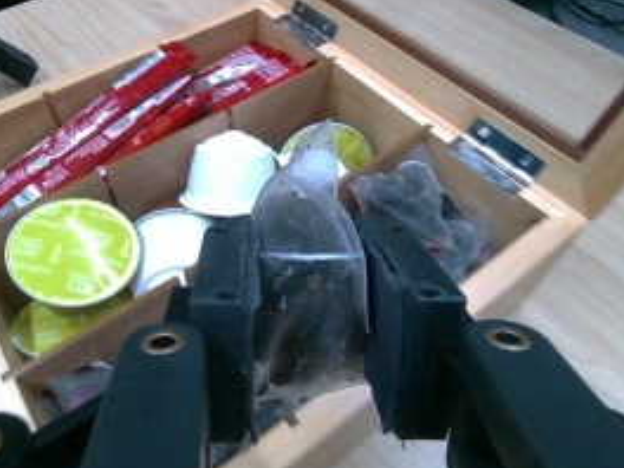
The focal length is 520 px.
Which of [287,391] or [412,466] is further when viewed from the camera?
[412,466]

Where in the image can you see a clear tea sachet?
(308, 280)

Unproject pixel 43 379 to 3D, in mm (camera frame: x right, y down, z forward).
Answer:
(-96, 52, 175)

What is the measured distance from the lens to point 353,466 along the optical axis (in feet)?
0.754

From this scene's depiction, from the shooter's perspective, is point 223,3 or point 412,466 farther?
point 223,3

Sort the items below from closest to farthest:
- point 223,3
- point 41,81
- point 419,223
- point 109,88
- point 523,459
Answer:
point 523,459 → point 419,223 → point 109,88 → point 41,81 → point 223,3

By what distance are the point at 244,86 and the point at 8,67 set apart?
19.9 cm

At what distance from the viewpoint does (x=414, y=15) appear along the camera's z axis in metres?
0.282

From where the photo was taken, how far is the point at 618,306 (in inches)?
11.38

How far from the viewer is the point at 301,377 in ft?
0.306

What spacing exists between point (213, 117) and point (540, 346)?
207mm

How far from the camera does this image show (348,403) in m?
0.171

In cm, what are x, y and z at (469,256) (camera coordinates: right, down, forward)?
(6.8, 1.0, 23.4)

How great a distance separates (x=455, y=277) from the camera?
22.8 cm

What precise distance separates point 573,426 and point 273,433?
120mm

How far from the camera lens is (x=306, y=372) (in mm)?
93

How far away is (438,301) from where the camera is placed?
0.250ft

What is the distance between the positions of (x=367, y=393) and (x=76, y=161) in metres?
0.177
